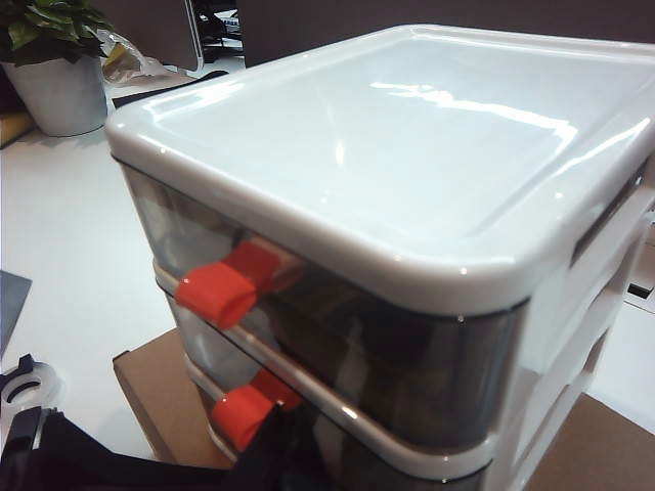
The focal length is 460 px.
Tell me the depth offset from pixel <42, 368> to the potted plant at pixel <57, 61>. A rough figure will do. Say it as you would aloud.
thirty-seven centimetres
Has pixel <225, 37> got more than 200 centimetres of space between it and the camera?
no
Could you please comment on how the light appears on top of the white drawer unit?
Bright, glossy reflections shine on its smooth top surface.
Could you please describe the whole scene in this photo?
A small white plastic drawer unit with translucent drawer fronts and red pieces on its drawer pulls stands on brown board on a white table. A leafy plant in a pale pot sits at the upper left, with a crinkled clear plastic item near it. Dark gripper parts are visible at the lower left, beside a small whitish ring-shaped object.
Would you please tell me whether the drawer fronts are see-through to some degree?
Yes, they look translucent.
